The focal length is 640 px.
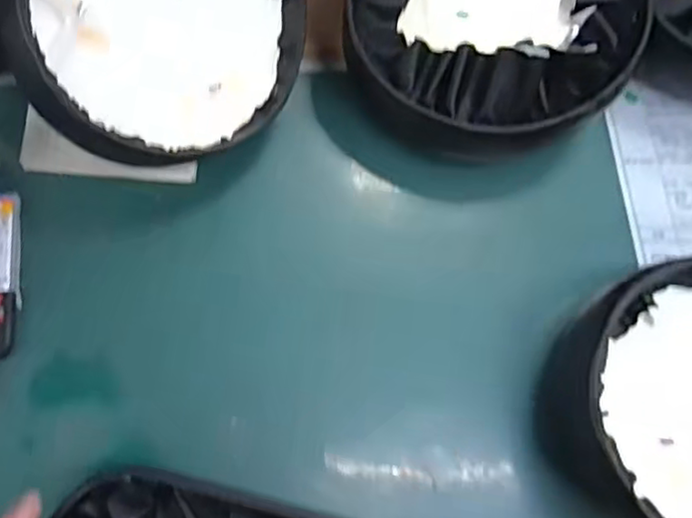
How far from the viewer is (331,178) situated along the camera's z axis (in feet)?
1.812

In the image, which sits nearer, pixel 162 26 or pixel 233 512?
pixel 233 512

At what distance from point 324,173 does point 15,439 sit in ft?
1.050

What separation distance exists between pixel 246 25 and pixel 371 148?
0.148 m

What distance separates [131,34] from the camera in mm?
453

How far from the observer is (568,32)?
1.749 ft

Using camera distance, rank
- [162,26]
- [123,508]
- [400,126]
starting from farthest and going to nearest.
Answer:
[400,126] → [162,26] → [123,508]

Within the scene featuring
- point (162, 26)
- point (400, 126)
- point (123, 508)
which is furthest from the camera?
point (400, 126)

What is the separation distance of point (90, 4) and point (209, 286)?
0.239 m

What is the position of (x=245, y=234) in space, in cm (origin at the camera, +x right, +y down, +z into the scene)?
(-8.5, -2.1, 53.2)

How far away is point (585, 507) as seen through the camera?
482 millimetres

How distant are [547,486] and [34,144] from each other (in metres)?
0.460

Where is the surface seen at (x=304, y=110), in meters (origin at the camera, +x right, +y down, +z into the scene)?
(-0.037, -0.126, 0.543)

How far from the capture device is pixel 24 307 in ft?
1.518

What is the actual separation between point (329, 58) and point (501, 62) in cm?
14.3

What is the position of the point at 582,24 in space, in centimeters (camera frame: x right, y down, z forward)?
(17.4, -18.1, 52.9)

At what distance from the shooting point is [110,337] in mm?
482

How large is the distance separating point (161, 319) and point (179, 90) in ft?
0.597

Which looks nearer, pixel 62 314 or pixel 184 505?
pixel 184 505

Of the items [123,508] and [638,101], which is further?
[638,101]

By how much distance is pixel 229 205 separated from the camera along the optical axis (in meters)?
0.529

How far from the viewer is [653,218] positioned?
581 mm

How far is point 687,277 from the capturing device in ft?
1.647
